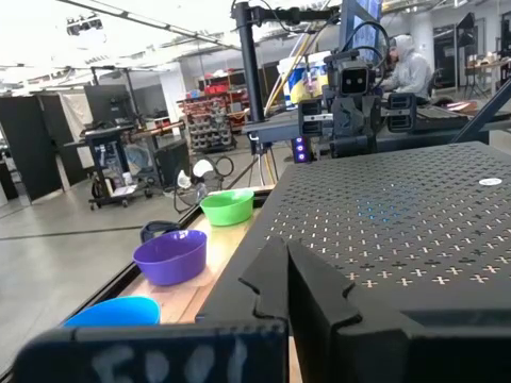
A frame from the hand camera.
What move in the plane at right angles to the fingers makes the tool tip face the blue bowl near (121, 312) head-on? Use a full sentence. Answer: The gripper is lined up with the blue bowl near (121, 312) once it moves 16.9 centimeters left and 20.8 centimeters down.
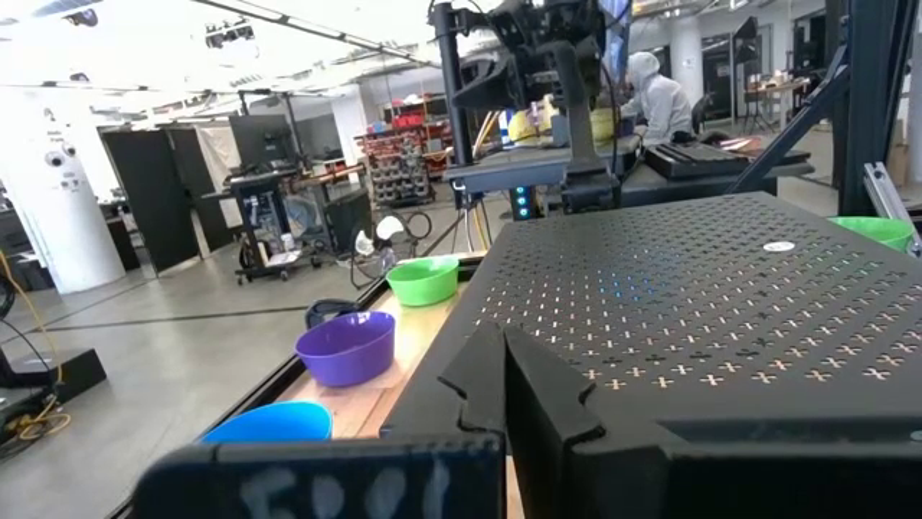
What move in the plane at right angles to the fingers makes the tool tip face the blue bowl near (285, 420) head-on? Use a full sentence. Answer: The gripper is lined up with the blue bowl near (285, 420) once it moves 16.5 centimeters left and 20.6 centimeters down.
